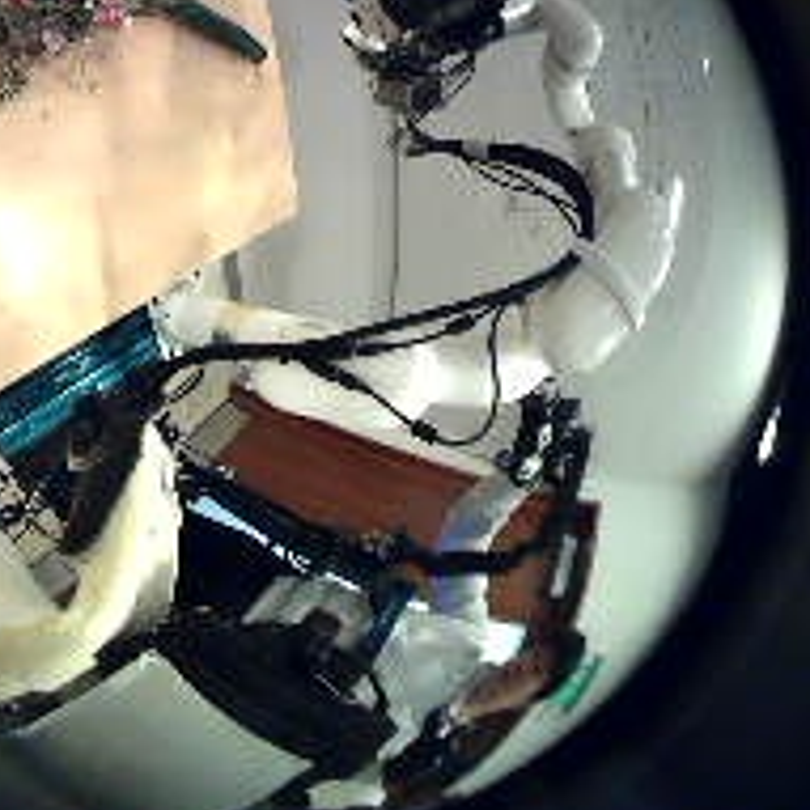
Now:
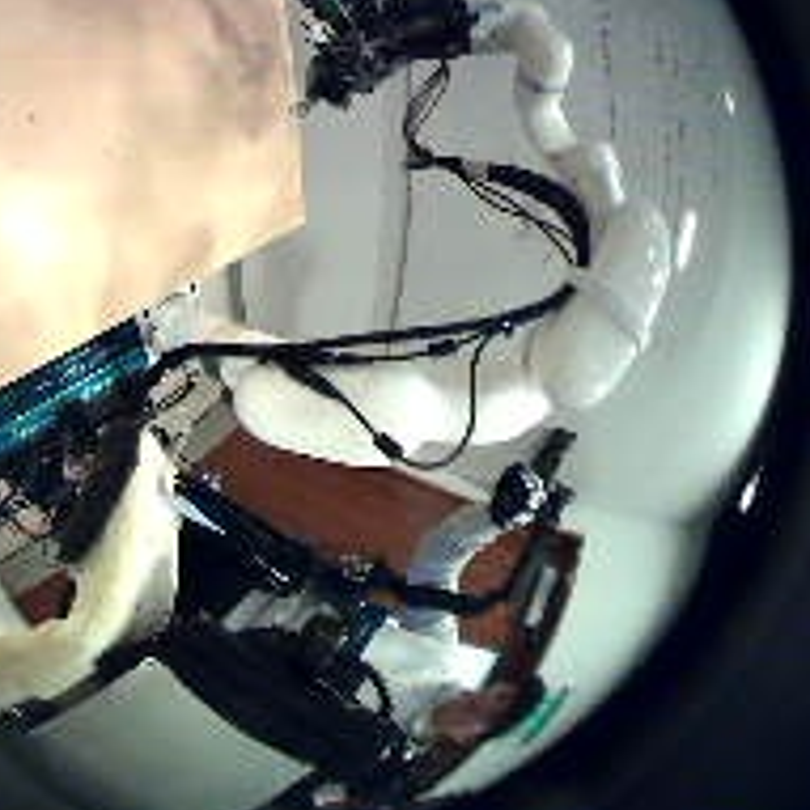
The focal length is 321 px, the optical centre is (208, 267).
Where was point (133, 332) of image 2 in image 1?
[145, 321]
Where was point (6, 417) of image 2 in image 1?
[23, 411]
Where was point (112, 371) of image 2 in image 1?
[126, 361]
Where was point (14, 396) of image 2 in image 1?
[31, 388]
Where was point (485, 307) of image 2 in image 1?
[486, 282]
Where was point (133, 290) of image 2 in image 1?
[139, 281]
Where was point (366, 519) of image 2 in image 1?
[382, 501]
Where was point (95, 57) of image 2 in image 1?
[93, 59]
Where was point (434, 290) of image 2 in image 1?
[429, 268]
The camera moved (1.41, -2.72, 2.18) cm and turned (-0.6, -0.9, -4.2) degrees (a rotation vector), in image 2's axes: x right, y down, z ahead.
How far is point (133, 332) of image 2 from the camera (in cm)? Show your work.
In image 1: (145, 321)
Lens distortion: small
Corrected for the turn = (145, 321) rotated by (0.6, 0.9, 4.2) degrees = (147, 313)
Disparity in y = 313 - 332 = -19 px
Pixels from centre = 313 - 267 = 46 px
Depth = (focal length * move down - pixels from centre * move ahead) / disparity = (321 * (-2.72) - 46 * 2.18) / (-19) = (-873.12 - 100.28) / (-19) = -973.4 / (-19) = 51.2 cm
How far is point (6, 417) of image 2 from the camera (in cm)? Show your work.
In image 1: (23, 411)
Lens distortion: too large to triangulate
Depth ≈ 38.8 cm
